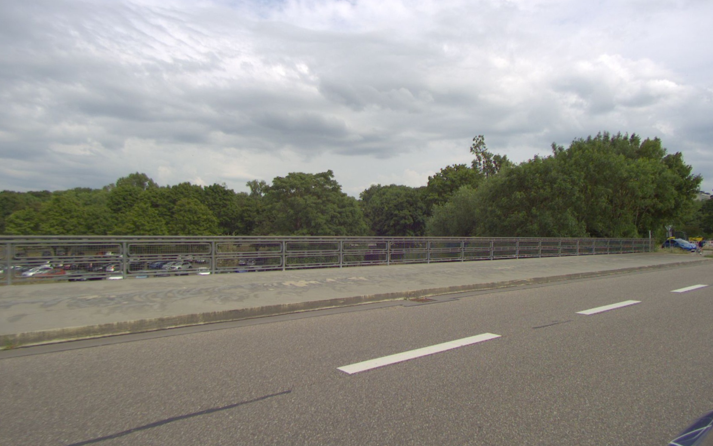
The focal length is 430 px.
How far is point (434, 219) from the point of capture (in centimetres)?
4389

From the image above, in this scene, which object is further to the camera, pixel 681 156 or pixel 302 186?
pixel 302 186

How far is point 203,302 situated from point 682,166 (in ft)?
129

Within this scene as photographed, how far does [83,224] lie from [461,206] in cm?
6914

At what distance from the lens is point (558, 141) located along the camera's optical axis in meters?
33.9

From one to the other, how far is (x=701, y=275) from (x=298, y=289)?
1590 centimetres

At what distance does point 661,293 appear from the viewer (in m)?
11.4

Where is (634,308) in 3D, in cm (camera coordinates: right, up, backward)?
(563, -167, -885)

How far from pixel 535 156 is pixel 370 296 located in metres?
25.1

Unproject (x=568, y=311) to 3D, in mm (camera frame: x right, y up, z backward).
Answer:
(4179, -1676, -8555)

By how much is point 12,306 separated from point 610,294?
1287 cm

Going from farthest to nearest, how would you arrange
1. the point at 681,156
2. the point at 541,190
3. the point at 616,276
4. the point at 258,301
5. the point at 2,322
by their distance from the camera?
the point at 681,156 → the point at 541,190 → the point at 616,276 → the point at 258,301 → the point at 2,322

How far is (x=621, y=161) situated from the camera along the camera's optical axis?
28825 millimetres

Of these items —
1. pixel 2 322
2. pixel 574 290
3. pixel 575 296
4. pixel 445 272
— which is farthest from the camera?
pixel 445 272

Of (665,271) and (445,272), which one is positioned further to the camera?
(665,271)

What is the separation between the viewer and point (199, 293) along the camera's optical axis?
340 inches

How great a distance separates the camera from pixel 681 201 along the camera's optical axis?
33.6m

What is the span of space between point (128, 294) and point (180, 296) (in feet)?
3.47

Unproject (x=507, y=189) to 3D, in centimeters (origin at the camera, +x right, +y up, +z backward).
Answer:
(1152, 242, -3327)

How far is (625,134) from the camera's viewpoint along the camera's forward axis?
122 feet

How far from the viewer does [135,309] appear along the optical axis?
23.3 ft

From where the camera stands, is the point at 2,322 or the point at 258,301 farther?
the point at 258,301

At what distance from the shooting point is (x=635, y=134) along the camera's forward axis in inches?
1524
